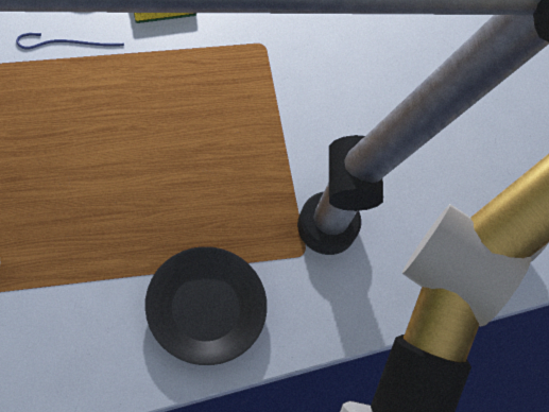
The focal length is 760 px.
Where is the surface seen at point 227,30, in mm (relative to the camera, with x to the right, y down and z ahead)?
(-72, -270, 1169)

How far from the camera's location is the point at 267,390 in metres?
1.65

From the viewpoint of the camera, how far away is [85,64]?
111.3cm

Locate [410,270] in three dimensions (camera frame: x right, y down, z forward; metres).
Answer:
(0.103, 0.049, 0.584)

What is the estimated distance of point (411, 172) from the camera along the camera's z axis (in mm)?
1114

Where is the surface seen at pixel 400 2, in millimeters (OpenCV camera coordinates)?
(94, -152, 576)

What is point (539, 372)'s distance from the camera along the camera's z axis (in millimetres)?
1748

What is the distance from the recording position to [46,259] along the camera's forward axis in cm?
99.1

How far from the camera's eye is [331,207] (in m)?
0.95

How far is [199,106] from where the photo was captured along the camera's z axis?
1.11 m

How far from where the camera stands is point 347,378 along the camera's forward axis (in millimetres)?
1683

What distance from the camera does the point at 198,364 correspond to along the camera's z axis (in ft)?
3.09
